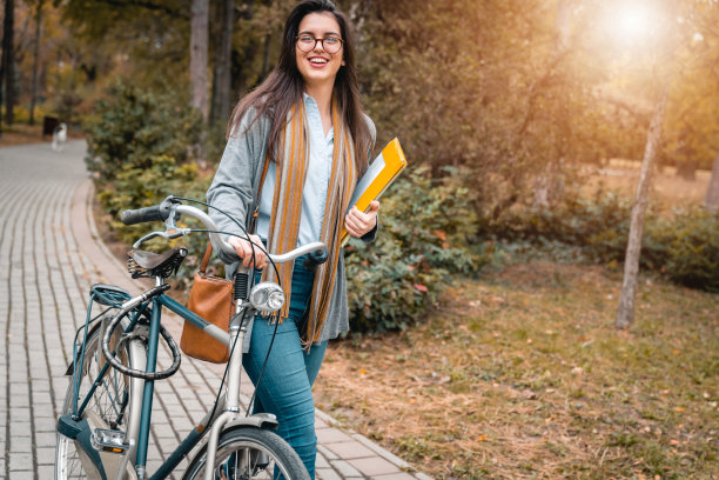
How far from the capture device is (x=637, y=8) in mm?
8102

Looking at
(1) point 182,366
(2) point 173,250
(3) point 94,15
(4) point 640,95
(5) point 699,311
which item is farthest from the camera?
(3) point 94,15

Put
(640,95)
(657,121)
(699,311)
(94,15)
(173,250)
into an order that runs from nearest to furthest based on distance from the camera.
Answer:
(173,250)
(657,121)
(699,311)
(640,95)
(94,15)

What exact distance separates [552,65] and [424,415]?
229 inches

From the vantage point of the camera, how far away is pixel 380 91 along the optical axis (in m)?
11.5

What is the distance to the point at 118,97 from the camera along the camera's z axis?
40.7 feet

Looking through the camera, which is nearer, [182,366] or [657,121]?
[182,366]

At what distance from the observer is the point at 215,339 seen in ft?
7.29

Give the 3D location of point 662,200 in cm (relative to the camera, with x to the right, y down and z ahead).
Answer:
(520, -68, 1226)

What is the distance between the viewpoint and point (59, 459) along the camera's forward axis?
2988mm

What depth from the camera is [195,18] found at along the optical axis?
18.5 meters

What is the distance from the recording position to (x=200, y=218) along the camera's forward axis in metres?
1.99

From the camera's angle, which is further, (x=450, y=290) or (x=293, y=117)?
(x=450, y=290)

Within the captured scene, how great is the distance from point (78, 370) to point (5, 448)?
3.82ft

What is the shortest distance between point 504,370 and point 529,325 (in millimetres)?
1580

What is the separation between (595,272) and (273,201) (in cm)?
933

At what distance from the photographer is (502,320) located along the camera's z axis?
7309 millimetres

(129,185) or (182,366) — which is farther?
(129,185)

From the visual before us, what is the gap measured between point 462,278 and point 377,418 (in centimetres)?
483

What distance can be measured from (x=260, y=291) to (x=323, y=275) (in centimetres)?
39

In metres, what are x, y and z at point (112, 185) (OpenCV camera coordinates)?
(-4.67, -1.03, 13.48)

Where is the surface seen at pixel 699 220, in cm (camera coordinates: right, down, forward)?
(521, -30, 1091)

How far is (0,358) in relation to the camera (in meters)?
5.09
